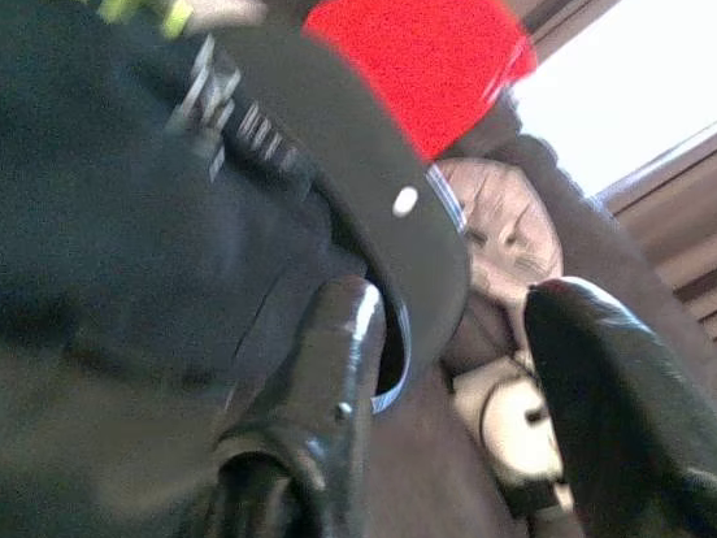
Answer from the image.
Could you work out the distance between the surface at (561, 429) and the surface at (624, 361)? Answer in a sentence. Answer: In the real scene, the surface at (561, 429) and the surface at (624, 361) are separated by 2.4 cm, point to point.
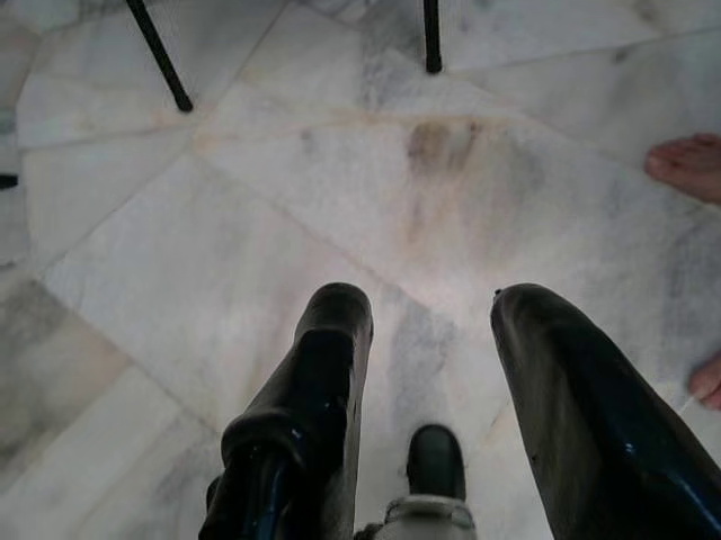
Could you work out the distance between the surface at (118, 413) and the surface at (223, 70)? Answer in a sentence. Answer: In the real scene, the surface at (118, 413) and the surface at (223, 70) are separated by 58.1 cm, point to point.
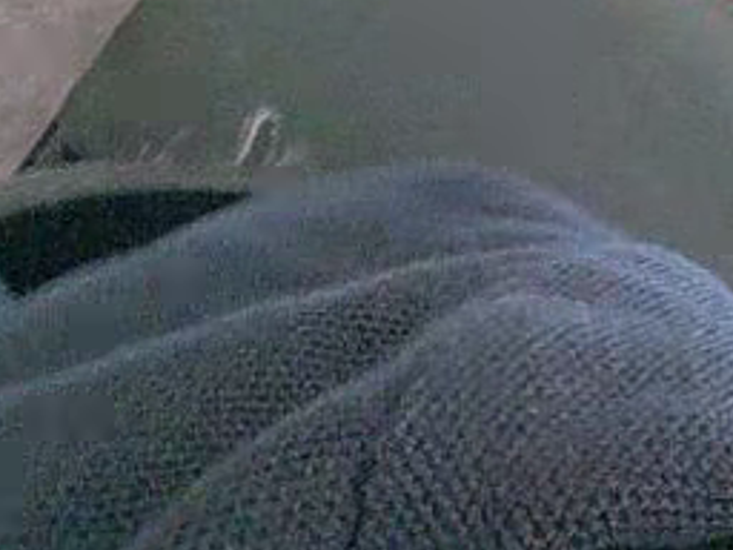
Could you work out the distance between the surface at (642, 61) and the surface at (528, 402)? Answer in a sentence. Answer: In the real scene, the surface at (642, 61) and the surface at (528, 402) are separated by 38.2 cm, point to point.
